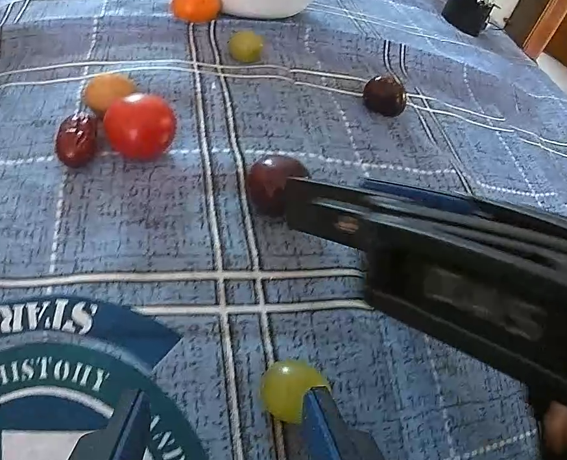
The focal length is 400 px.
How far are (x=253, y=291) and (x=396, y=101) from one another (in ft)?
0.55

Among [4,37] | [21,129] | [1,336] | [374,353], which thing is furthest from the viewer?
[4,37]

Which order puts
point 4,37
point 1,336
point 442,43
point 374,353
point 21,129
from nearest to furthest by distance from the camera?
1. point 1,336
2. point 374,353
3. point 21,129
4. point 4,37
5. point 442,43

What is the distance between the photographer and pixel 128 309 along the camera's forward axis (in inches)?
5.52

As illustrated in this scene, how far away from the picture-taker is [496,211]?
13.7 centimetres

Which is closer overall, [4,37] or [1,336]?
[1,336]

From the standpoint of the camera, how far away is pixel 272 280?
163 mm

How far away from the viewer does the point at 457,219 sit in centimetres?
8.8

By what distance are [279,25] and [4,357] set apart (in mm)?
279

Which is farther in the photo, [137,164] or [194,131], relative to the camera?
[194,131]

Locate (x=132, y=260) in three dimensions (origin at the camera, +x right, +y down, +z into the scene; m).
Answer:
(-0.060, 0.011, 0.152)

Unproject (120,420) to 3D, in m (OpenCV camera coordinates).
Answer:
(-0.040, 0.047, 0.086)

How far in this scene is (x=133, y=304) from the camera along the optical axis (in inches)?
5.58

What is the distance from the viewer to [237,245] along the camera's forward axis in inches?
6.64

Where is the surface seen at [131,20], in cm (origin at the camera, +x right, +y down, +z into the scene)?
(-10.2, -15.7, 24.8)

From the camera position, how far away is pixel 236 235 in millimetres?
171

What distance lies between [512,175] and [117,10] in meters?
0.33

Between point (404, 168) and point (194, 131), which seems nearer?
point (194, 131)

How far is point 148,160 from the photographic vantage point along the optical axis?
18.3cm

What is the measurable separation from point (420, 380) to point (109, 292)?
13.2 centimetres

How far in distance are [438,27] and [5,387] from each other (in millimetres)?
519

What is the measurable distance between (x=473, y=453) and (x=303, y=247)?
0.392 ft

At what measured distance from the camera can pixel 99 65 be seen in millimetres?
220
